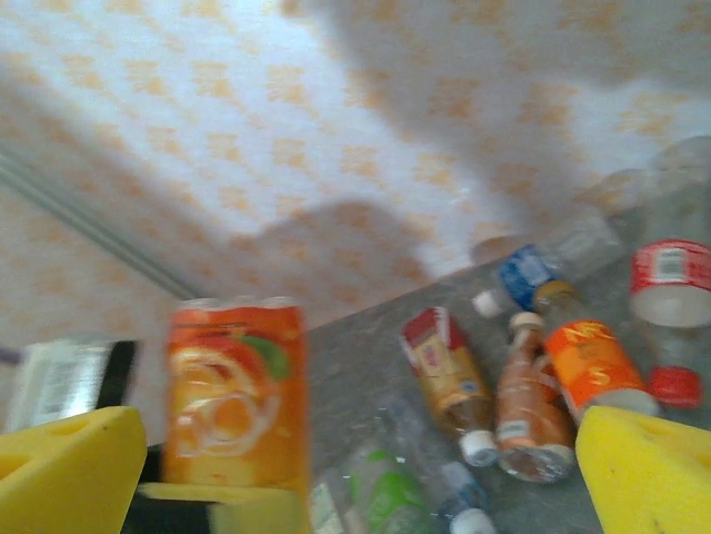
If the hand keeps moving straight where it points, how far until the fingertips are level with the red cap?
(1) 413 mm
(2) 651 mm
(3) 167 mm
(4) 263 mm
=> 3
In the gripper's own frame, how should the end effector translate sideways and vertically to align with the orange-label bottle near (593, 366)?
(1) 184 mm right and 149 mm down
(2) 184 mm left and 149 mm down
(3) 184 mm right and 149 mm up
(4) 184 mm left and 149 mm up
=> 1
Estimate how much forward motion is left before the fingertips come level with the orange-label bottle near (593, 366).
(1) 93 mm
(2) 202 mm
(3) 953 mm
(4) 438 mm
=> 2
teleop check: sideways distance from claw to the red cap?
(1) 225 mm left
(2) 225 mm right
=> 2
